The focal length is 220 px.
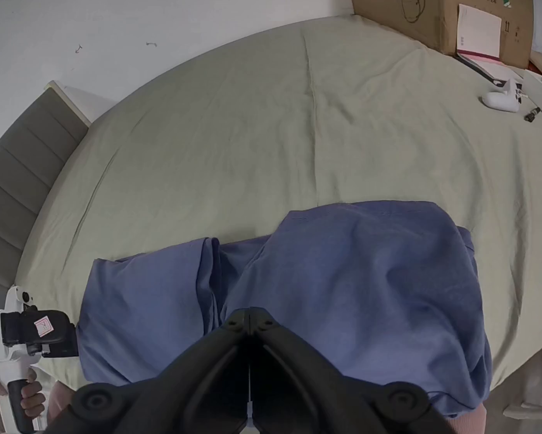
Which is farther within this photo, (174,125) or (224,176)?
(174,125)

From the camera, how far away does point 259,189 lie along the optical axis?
26.0 centimetres

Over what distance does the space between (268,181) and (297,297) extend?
14.9cm

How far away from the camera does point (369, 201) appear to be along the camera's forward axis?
21.4cm

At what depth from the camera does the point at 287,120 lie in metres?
0.319

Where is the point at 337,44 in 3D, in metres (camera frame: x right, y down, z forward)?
(0.188, -0.452, 0.456)

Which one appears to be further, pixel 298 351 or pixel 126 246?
pixel 126 246

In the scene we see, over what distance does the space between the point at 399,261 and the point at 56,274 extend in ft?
1.886

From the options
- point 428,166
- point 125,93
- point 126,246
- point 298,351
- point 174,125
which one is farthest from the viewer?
point 125,93

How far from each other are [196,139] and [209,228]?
19.8 centimetres

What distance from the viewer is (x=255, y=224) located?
0.236 meters

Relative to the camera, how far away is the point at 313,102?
0.327 meters

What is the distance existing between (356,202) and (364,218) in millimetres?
33

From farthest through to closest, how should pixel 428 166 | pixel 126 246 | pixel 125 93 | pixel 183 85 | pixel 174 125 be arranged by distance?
pixel 125 93 → pixel 183 85 → pixel 174 125 → pixel 126 246 → pixel 428 166

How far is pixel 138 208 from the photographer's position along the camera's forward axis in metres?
0.311

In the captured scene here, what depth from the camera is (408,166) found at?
0.223m

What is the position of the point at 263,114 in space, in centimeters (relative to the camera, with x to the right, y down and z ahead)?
(-1.0, -17.1, 34.4)

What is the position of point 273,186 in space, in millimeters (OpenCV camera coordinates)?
(4, -36, 257)

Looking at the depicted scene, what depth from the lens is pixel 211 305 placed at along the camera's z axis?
0.555 ft

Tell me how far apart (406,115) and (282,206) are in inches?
9.17

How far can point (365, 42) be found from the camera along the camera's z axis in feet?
1.427

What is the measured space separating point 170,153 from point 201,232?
204 millimetres
